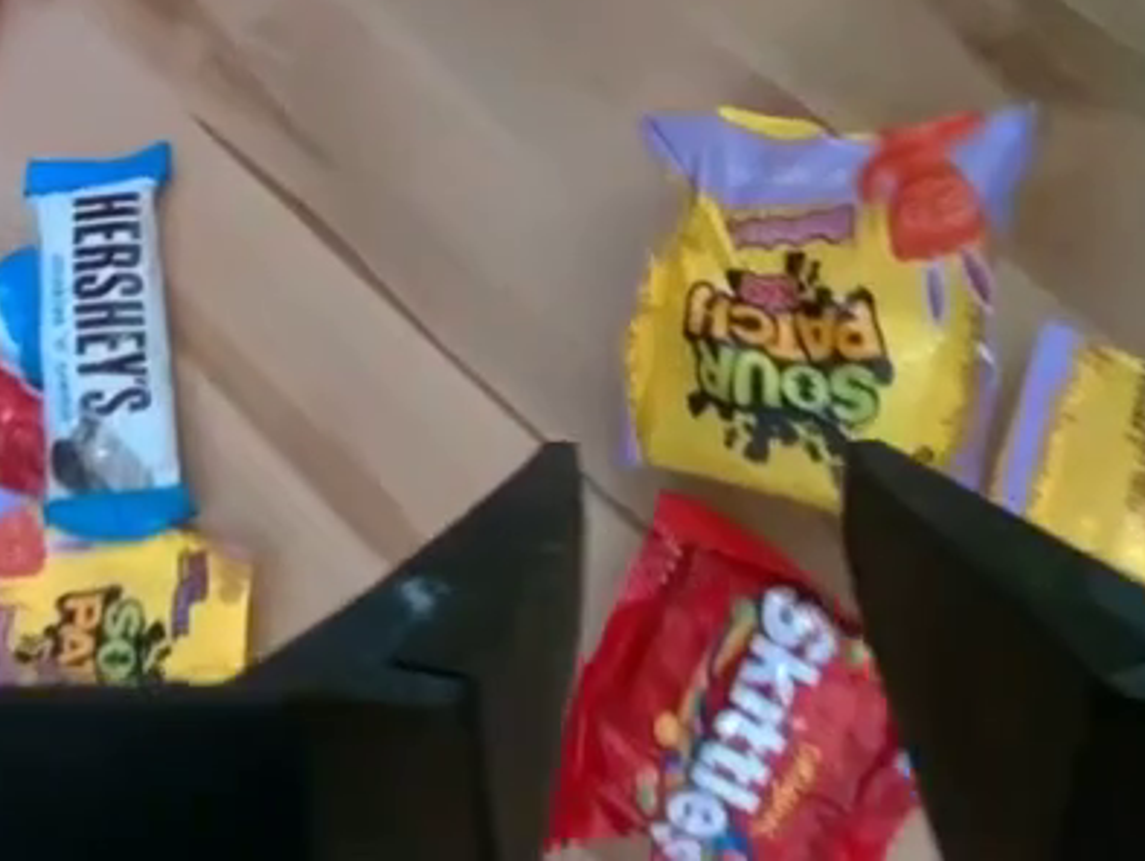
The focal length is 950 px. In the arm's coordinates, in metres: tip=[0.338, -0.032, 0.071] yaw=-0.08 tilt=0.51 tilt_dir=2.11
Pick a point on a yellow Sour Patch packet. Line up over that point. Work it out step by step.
Yellow Sour Patch packet: pixel (806, 333)
Spot straight below the gripper: (815, 454)
Offset right in the image ~ -0.001 m
Offset up in the image ~ 0.022 m
Image right, in the arm's axes = (cos(yaw), sin(yaw)) = (cos(-0.08), sin(-0.08)) = (0.997, -0.080)
Image up, in the arm's axes = (-sin(yaw), cos(yaw)) = (0.080, 0.997)
Move = offset right * image right + offset up * image up = -0.001 * (0.997, -0.080) + 0.022 * (0.080, 0.997) = (0.001, 0.022) m
Target = tip + move = (0.338, -0.032) + (0.001, 0.022) = (0.339, -0.010) m
Length of the move = sqrt(0.001**2 + 0.022**2) = 0.022 m
Lined up before moving (within 0.02 m)? 0.022 >= 0.02, so no
